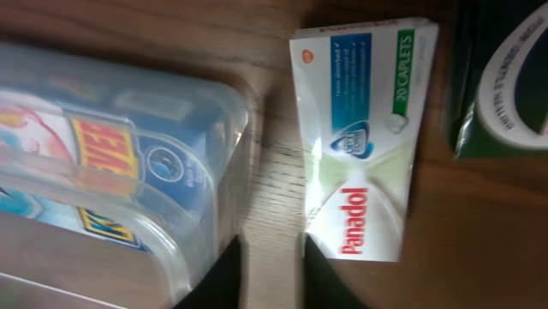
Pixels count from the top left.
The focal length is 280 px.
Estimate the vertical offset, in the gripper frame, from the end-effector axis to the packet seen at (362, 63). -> 2.3in up
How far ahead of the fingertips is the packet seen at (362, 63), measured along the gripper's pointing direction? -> 1.4in
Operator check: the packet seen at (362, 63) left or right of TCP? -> Right
